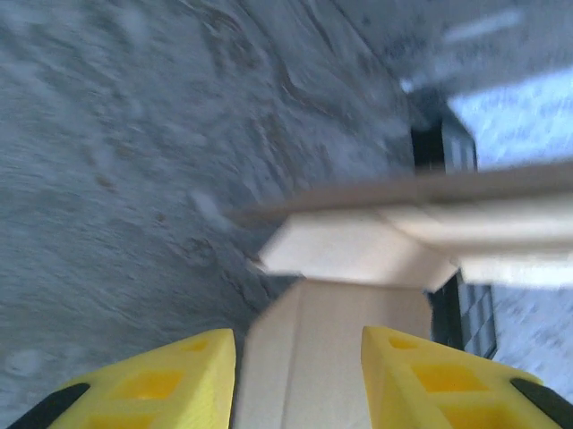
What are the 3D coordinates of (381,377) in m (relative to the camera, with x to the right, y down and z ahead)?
(0.019, 0.034, 0.073)

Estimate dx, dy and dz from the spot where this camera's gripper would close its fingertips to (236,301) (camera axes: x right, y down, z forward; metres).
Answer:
(-0.036, 0.020, 0.132)

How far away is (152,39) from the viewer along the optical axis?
19.7 centimetres

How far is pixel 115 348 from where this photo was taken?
166 mm

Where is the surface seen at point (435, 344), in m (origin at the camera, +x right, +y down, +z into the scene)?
(0.032, 0.029, 0.077)

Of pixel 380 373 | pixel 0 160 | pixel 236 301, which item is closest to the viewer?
pixel 380 373

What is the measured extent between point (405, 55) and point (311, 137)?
0.700ft

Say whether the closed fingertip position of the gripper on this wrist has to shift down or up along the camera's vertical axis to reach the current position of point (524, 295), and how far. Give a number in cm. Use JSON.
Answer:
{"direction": "down", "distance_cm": 13.7}

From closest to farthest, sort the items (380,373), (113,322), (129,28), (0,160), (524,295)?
(380,373) → (0,160) → (113,322) → (129,28) → (524,295)

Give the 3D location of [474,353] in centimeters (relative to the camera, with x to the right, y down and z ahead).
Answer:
(25.6, 19.3, 48.5)

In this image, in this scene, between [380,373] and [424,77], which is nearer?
[380,373]

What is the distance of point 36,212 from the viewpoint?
14.7cm

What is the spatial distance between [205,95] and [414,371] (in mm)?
203

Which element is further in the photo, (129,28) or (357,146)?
(357,146)

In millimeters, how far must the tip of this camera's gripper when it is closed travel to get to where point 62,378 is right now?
118

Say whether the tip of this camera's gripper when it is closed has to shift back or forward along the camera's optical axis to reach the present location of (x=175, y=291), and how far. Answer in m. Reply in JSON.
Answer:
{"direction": "forward", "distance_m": 0.100}

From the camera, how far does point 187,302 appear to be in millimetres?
198

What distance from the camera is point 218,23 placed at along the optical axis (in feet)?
0.773

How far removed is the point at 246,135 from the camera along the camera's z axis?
24.6 cm

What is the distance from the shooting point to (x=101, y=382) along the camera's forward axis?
2.54 inches

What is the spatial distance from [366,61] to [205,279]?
0.322 m

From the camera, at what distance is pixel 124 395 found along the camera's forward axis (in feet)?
0.210

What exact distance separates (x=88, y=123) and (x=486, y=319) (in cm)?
59.6

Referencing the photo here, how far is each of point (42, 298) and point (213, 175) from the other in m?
0.111

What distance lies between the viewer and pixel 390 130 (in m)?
0.436

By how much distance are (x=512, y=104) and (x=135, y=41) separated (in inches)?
20.00

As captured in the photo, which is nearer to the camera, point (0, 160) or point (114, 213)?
point (0, 160)
